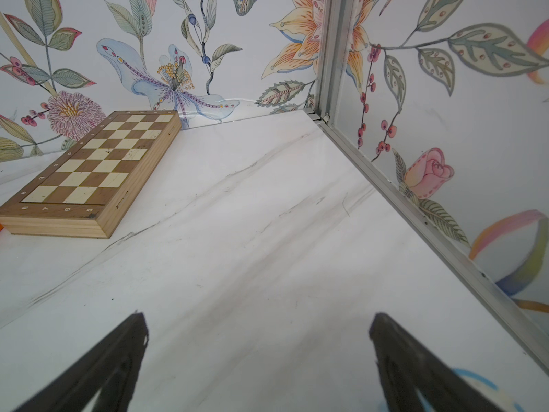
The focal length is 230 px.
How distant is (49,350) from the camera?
16.1 centimetres

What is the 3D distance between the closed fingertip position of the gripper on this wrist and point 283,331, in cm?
9.4

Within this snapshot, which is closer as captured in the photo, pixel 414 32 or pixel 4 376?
pixel 4 376

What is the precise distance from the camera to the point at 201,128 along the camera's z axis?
40.0 cm

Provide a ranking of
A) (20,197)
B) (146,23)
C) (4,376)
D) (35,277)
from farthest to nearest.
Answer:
1. (146,23)
2. (20,197)
3. (35,277)
4. (4,376)

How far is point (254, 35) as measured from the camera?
0.395 m

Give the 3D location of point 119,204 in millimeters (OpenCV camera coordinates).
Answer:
(-174, -2, 244)

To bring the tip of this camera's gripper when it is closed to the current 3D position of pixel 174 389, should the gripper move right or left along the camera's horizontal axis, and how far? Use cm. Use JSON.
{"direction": "left", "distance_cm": 6.0}

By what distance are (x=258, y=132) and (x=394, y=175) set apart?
0.226 m

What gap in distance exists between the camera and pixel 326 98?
1.548ft

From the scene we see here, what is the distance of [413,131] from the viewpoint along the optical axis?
0.325 metres

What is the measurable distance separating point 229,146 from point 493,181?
0.318 meters

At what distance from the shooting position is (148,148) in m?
0.298

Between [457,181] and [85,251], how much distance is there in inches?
16.28

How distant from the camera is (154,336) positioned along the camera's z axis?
17.3 centimetres

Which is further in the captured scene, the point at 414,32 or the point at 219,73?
the point at 219,73

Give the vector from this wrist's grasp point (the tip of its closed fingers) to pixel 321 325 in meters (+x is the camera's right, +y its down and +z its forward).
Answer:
(0.043, 0.038, 0.088)

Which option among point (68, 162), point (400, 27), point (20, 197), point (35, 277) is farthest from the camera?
point (400, 27)

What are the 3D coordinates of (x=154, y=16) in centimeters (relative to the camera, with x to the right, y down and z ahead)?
(-18.9, -27.8, 33.7)

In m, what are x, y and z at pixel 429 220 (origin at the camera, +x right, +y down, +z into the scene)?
(0.205, 0.018, 0.327)

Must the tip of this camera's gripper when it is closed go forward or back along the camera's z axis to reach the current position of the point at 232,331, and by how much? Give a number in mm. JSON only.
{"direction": "forward", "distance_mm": 82}

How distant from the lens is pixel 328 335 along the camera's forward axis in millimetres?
179

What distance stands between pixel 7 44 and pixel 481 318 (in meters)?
0.635

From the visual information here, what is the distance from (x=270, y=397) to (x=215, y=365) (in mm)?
42

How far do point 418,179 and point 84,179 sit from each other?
1.402ft

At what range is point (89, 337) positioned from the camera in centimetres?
16.9

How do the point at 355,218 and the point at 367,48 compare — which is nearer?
the point at 355,218
